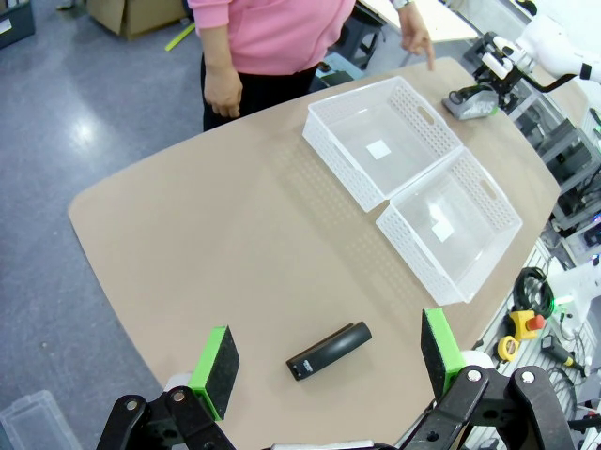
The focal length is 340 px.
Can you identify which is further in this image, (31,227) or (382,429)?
(31,227)

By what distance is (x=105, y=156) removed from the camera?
1439mm

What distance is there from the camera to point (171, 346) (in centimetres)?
41.3

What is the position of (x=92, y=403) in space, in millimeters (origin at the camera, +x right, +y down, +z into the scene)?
(-802, 667, 1011)

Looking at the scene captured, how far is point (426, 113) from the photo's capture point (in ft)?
2.364

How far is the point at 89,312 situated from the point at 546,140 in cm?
307.6

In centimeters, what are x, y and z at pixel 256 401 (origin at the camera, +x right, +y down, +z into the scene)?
(-6.0, 23.2, 41.7)

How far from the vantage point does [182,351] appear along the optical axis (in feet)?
1.363

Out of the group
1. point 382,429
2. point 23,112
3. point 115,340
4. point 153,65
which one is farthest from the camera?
point 153,65

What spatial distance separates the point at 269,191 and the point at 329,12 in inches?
16.81

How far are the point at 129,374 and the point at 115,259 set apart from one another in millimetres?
939

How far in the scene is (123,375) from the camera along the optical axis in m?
1.102

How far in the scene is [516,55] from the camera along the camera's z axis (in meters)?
0.671

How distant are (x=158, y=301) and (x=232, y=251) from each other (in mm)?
131

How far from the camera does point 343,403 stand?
17.69 inches

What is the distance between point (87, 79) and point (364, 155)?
1819 mm

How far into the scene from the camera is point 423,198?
0.661 metres

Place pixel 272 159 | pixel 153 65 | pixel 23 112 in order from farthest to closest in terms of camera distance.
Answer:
pixel 153 65 → pixel 23 112 → pixel 272 159

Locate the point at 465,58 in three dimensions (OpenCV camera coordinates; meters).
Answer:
(1.707, -1.790, 2.949)

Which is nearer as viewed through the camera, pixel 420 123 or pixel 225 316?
pixel 225 316

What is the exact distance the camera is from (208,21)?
53.9 cm

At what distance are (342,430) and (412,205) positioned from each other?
0.429 metres

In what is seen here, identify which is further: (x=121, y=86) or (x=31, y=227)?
(x=121, y=86)
